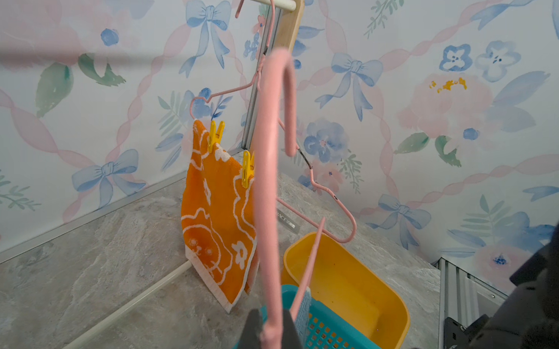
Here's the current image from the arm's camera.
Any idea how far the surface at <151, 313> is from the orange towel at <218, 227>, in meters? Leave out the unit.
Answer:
0.170
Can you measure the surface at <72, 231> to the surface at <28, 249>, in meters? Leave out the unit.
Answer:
0.066
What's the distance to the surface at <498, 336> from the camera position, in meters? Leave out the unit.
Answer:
0.142
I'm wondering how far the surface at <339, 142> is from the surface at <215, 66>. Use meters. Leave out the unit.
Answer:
0.423
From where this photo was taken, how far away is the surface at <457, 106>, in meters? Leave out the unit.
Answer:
0.628
